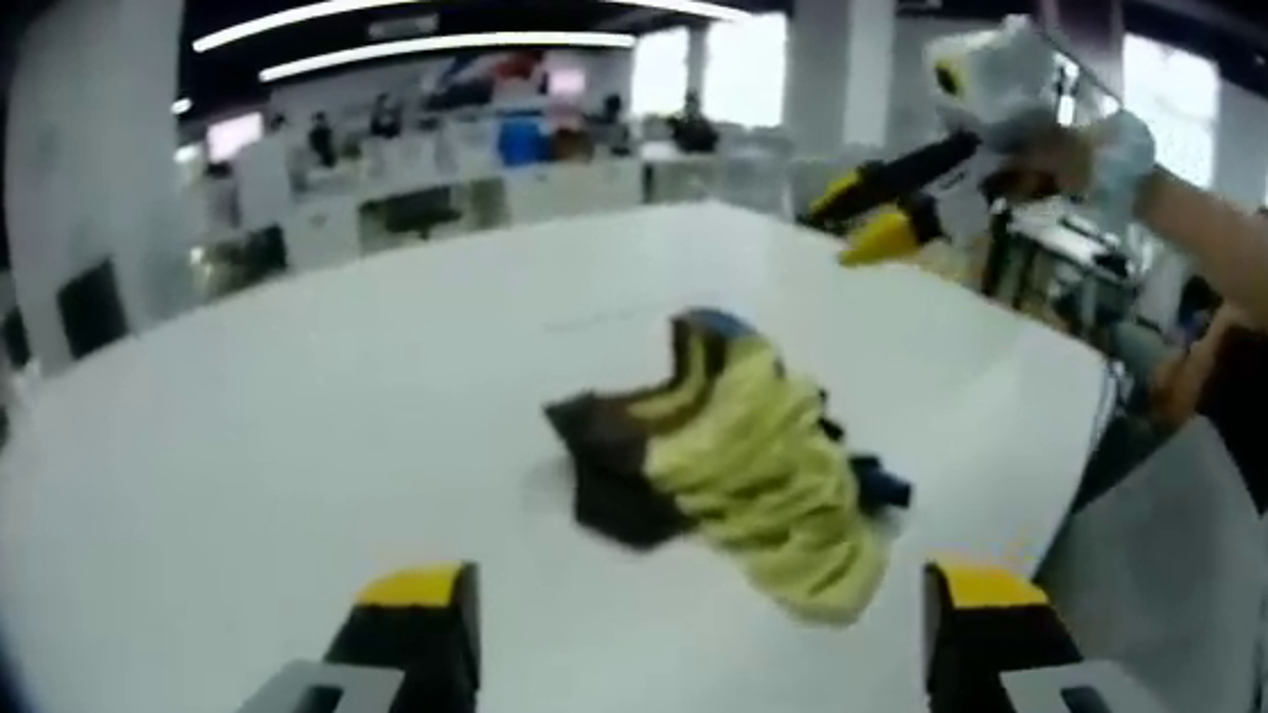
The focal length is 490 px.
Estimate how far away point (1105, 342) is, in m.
1.539
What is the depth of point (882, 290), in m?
0.814
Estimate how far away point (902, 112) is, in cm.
421.2
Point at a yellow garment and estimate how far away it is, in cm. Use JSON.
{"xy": [752, 470], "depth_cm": 33.4}
